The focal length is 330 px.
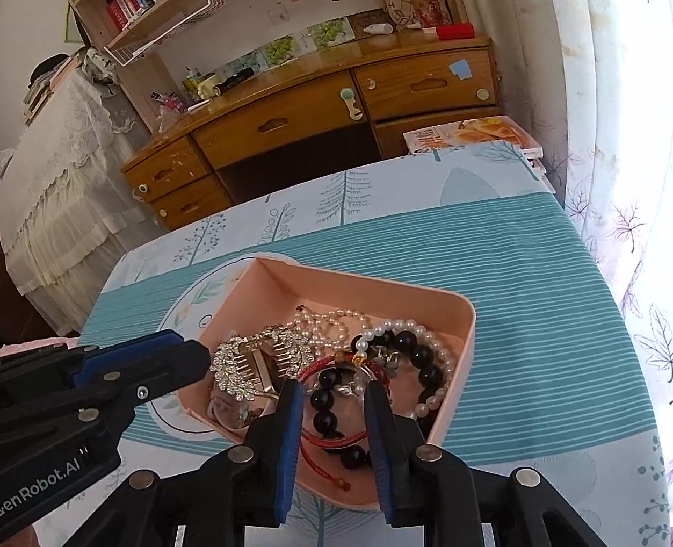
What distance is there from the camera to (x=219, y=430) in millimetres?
169

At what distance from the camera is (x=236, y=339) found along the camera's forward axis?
0.768 feet

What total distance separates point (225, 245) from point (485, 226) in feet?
0.97

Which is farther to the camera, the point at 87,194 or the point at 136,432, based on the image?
the point at 87,194

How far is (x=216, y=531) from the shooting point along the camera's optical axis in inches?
1.81

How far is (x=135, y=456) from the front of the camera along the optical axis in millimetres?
226

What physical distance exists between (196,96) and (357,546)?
1465 millimetres

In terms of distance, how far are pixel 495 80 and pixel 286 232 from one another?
671mm

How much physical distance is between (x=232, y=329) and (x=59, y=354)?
0.14m

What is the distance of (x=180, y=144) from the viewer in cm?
86.7

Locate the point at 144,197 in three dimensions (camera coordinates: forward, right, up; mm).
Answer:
(1020, -683, 291)

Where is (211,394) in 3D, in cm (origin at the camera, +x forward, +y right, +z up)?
(22.1, -9.3, -8.8)

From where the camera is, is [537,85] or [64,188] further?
[64,188]

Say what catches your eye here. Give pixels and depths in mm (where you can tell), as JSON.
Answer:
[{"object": "jewelry-filled shallow pink plastic tray", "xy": [465, 343]}, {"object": "bracelet", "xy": [425, 359]}, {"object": "hair comb", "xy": [245, 359], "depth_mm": 218}]

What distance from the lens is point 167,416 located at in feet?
0.81

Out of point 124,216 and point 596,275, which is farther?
point 124,216

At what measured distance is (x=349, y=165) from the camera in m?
0.89

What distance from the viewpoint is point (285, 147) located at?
2.847ft
